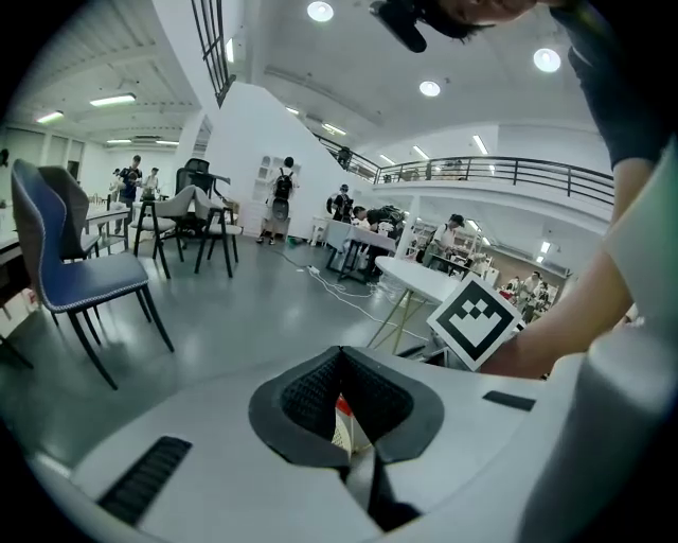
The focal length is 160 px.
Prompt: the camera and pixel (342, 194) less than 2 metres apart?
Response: No.

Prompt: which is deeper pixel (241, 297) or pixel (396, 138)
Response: Pixel (396, 138).

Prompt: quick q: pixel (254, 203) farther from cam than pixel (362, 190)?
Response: No.

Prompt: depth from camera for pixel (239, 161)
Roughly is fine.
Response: 3.0 metres.

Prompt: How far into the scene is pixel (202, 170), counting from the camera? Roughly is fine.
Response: 1.5 metres.

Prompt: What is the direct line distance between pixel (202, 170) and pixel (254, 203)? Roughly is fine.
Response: 1.7 metres.

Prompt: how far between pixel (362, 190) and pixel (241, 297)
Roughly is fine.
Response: 6.4 metres.

